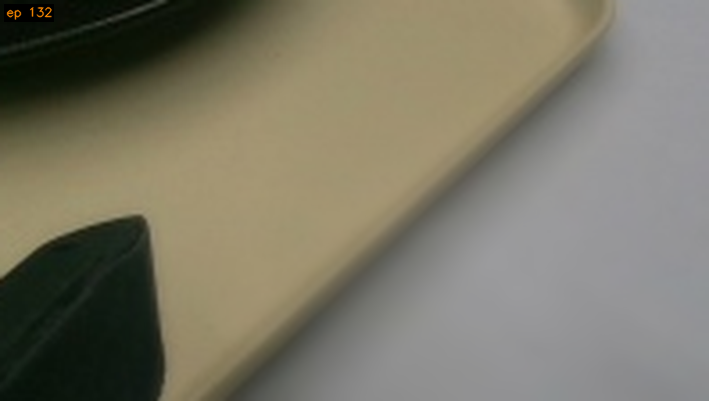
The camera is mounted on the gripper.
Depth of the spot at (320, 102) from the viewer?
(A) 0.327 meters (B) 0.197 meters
B
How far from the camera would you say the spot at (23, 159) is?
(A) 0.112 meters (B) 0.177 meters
B
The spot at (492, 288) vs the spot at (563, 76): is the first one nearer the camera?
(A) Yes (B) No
A
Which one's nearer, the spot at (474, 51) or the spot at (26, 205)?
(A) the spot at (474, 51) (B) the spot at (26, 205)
B
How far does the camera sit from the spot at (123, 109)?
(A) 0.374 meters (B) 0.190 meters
B
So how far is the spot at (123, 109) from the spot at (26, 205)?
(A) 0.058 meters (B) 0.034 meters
B
